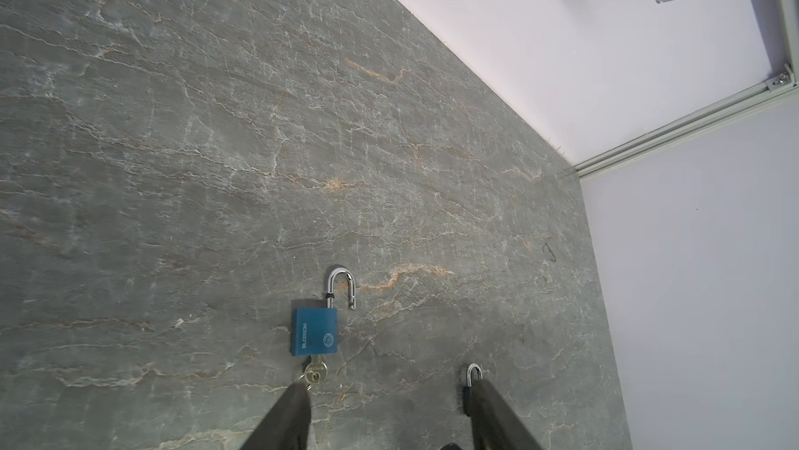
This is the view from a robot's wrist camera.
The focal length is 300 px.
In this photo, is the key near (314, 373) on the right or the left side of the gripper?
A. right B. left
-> B. left
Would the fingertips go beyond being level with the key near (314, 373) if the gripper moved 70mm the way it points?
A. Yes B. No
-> B. No
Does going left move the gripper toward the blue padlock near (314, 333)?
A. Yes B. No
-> A. Yes
